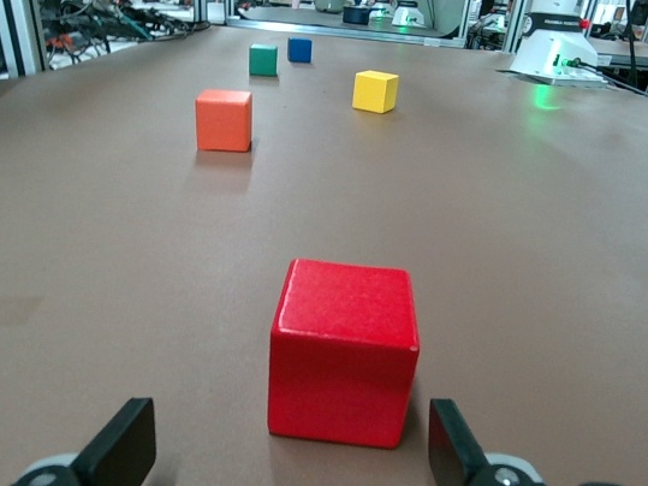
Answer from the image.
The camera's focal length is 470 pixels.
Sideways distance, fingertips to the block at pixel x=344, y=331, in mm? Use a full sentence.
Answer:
In the left-right direction, the block at pixel x=344, y=331 is displaced from the claw by 18 millimetres to the right.
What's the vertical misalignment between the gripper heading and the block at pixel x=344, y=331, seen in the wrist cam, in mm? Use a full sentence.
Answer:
In the gripper's frame, the block at pixel x=344, y=331 sits relative to its pointing line, up or down, at 30 millimetres up.
